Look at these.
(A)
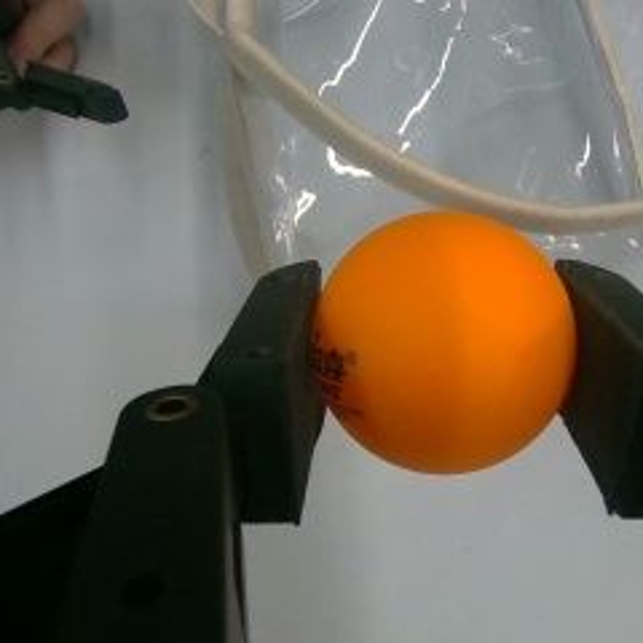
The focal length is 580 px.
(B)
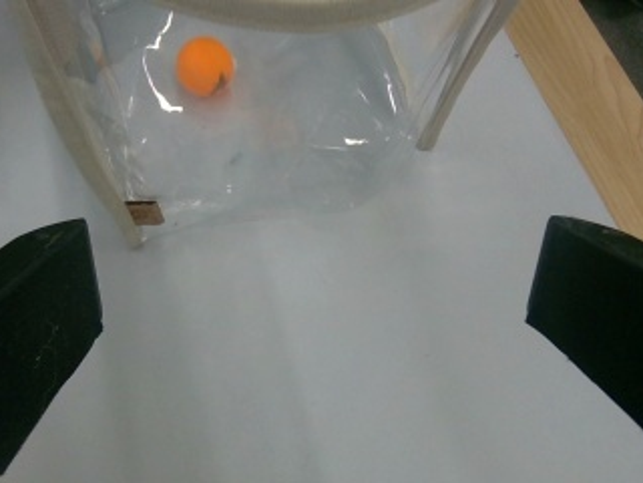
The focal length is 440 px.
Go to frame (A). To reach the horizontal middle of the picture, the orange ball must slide left.
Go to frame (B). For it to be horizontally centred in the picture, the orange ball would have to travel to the right.
